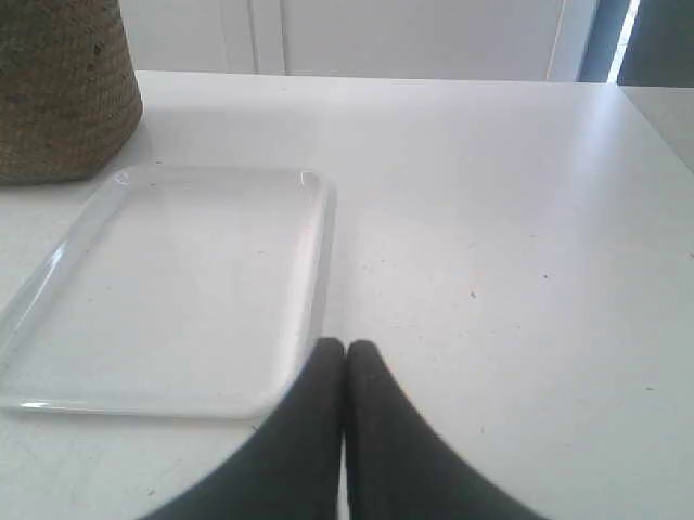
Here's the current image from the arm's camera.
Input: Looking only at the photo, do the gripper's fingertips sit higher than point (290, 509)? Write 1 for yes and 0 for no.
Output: 1.
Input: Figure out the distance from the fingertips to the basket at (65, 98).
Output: I estimate 40.2 cm.
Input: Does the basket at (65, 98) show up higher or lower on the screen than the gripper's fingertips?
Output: In the image, the basket at (65, 98) appears higher than the gripper's fingertips.
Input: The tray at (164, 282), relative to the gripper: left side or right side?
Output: Looks like left.
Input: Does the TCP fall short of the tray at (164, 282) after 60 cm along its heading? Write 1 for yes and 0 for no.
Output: 0
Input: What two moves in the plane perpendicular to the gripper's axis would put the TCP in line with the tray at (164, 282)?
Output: You'd move 12.2 cm to the left and 8.7 cm down.
